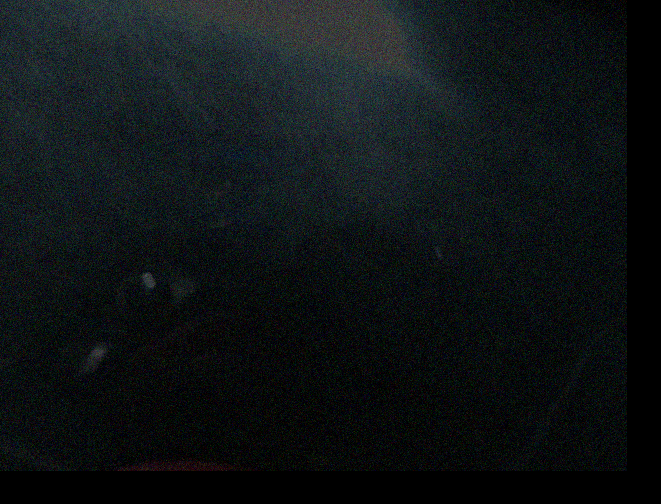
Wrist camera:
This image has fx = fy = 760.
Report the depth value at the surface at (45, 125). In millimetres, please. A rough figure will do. 166
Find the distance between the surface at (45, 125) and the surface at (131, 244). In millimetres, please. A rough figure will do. 33
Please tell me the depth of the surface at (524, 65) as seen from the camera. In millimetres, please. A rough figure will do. 174
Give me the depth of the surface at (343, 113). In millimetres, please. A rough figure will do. 172
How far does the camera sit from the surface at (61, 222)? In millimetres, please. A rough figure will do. 170
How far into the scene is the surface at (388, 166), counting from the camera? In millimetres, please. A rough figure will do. 175
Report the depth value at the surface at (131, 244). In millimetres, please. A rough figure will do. 172
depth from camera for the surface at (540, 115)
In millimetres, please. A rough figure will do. 176
